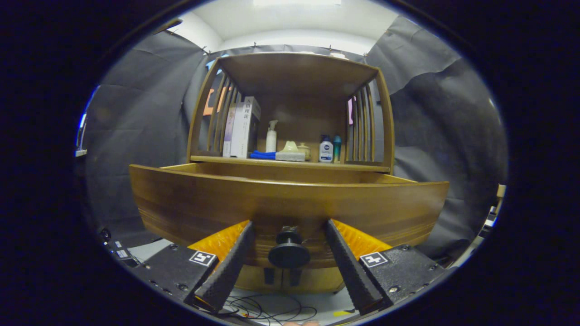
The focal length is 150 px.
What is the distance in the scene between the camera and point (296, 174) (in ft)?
1.169

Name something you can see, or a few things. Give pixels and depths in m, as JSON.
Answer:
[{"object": "dark round knob", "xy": [289, 254], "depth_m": 0.100}, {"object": "countertop stand books", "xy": [242, 129], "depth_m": 0.496}, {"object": "wooden drawer", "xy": [190, 203], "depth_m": 0.137}, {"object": "white pump bottle", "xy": [271, 138], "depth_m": 0.604}, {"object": "blue cloth", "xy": [263, 155], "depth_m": 0.510}]

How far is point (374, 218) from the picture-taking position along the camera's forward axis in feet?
0.485

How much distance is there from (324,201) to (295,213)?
0.032m

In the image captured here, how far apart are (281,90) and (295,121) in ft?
0.610

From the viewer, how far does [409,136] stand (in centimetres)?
69.6

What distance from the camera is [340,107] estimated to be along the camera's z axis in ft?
2.175

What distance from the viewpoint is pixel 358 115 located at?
52.1 centimetres

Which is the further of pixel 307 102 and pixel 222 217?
pixel 307 102

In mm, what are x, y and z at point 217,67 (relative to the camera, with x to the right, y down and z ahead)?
(-263, -383, 327)

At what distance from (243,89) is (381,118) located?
0.945m

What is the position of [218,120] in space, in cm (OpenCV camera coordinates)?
(-27.7, -18.6, 45.6)

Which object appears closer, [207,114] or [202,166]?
[202,166]

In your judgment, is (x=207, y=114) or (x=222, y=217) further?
(x=207, y=114)

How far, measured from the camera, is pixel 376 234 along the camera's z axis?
150 millimetres

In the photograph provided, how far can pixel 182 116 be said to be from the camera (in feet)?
3.043

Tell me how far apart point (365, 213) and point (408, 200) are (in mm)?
76

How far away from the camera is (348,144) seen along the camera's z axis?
25.47 inches
